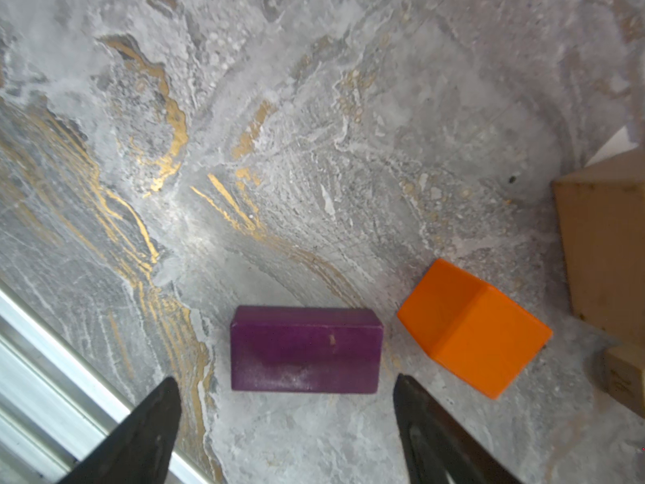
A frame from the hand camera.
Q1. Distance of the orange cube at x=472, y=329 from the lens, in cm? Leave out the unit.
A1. 9.4

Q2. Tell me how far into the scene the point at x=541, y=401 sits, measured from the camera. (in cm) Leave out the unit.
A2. 14.0

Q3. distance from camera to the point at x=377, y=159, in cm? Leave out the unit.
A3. 10.8

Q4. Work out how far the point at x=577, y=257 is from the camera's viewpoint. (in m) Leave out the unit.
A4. 0.119

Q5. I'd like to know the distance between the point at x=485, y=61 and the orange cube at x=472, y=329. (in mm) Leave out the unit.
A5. 89

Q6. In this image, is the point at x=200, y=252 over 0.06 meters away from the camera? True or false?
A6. True.

